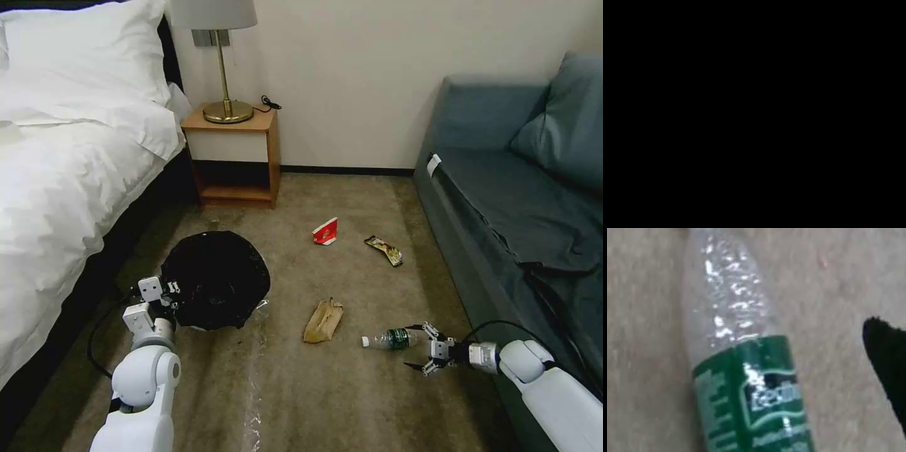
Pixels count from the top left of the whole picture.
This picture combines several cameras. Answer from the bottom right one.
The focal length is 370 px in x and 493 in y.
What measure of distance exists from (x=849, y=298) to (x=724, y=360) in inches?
7.12

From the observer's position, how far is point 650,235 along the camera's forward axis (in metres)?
0.24

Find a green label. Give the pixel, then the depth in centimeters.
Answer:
(748,410), 19.5 centimeters

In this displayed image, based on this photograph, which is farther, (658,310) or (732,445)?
(658,310)

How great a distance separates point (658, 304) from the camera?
233 millimetres

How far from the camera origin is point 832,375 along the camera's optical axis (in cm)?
31.7

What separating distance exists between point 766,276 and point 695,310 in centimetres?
9.1

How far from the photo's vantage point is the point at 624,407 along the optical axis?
0.21 metres

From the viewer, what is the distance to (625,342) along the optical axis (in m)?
0.21

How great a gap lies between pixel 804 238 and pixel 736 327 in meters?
0.14

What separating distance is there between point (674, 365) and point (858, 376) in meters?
0.17

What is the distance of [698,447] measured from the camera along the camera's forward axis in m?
0.23

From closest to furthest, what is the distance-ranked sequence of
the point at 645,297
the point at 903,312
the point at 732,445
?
the point at 732,445, the point at 645,297, the point at 903,312

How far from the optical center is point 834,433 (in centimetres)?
30.5

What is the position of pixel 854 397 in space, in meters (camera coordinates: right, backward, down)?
(0.080, -0.326, 0.036)

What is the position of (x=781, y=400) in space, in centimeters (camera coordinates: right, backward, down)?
(1.3, -20.1, 2.4)

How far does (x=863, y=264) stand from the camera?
37.1 cm

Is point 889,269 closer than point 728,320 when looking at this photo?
No
